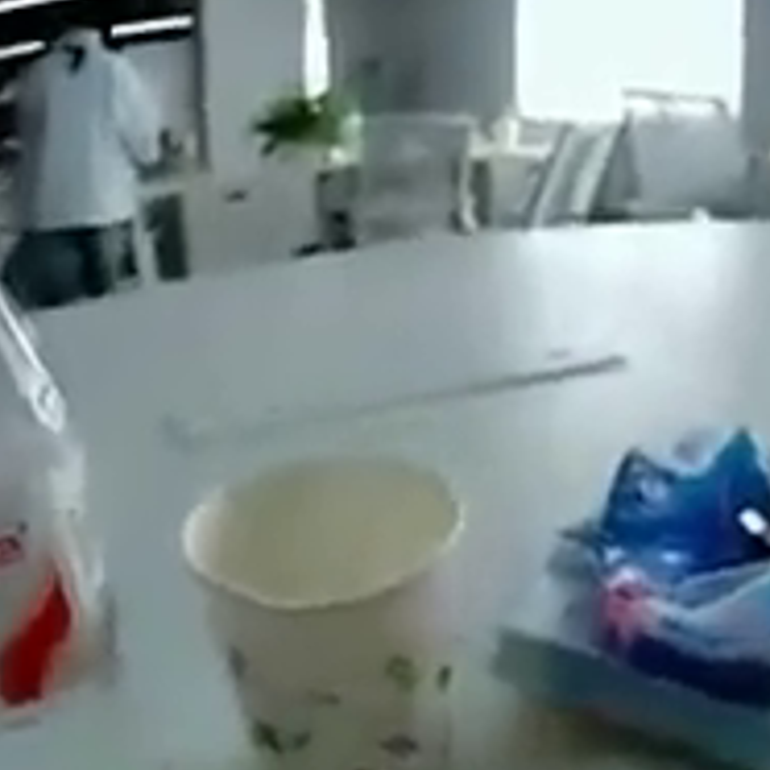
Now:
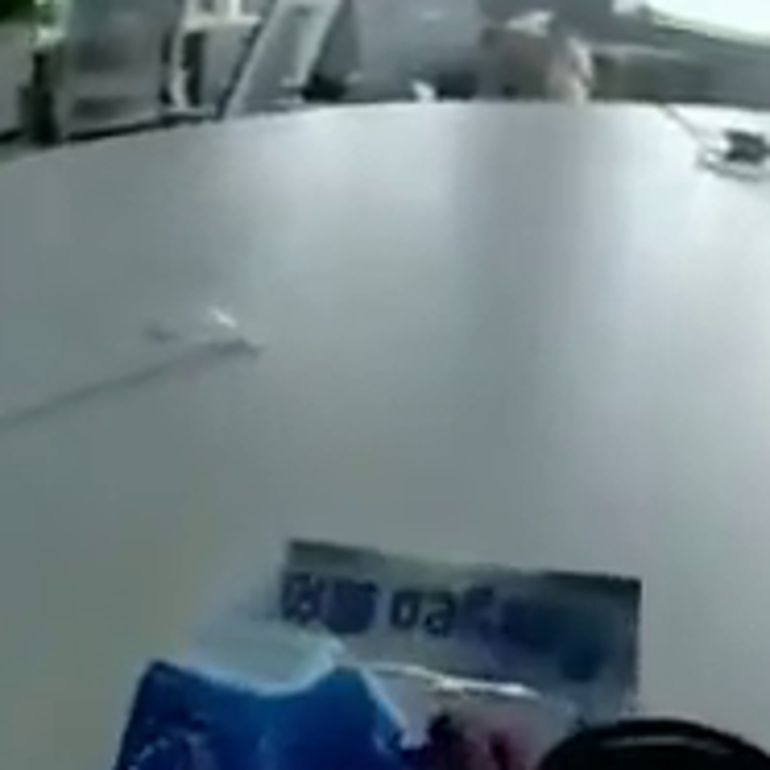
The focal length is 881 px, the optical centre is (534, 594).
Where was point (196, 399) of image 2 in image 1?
[598, 389]
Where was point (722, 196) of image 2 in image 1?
out of view
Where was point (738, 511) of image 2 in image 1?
out of view
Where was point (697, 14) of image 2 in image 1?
out of view
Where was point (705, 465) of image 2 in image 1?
out of view
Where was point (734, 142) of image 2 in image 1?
out of view
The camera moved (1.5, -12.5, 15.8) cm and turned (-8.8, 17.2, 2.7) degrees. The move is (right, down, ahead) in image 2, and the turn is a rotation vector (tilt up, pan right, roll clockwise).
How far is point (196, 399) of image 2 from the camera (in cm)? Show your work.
Match in image 1: (598, 389)
Lens distortion: too large to triangulate
Depth ≈ 33.7 cm
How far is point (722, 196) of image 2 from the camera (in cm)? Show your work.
Match in image 1: out of view, so can't triangulate
Depth ≈ 76.1 cm
